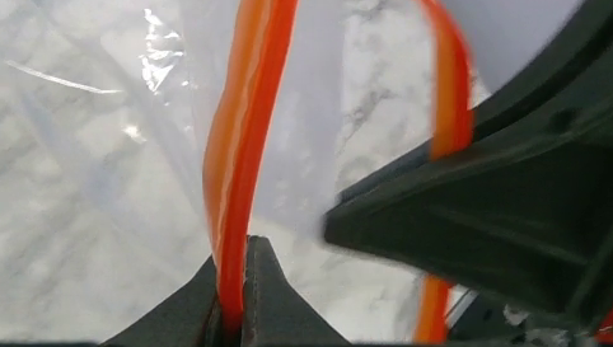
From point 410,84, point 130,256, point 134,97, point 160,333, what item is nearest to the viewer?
point 160,333

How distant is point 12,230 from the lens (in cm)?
32.0

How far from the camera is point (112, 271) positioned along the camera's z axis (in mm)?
350

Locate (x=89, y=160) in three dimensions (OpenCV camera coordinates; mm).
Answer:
(-145, -8, 359)

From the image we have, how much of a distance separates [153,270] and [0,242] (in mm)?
97

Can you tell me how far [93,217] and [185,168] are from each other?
0.077 m

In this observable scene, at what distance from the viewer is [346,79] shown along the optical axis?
1.712 ft

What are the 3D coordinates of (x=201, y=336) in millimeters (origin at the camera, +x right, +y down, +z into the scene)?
(-15, 24, 79)

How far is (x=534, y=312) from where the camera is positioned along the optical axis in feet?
0.570

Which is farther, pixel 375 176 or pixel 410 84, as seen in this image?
pixel 410 84

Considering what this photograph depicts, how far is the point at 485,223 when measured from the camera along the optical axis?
166 millimetres

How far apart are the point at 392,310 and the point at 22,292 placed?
30.1 centimetres

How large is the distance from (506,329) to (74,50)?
0.457 meters

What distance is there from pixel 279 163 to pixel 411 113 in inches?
7.02

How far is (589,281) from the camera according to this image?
6.42 inches

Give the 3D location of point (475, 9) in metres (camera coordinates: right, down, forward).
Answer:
(0.197, -0.193, 0.665)

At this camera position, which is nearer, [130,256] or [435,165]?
[435,165]

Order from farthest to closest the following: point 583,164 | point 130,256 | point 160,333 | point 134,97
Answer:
point 134,97
point 130,256
point 583,164
point 160,333

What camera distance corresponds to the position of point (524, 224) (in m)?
0.167

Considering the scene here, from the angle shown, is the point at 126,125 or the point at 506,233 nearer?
the point at 506,233

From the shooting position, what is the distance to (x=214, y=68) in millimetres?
436

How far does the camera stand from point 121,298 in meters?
0.350

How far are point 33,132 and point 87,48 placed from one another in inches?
2.90
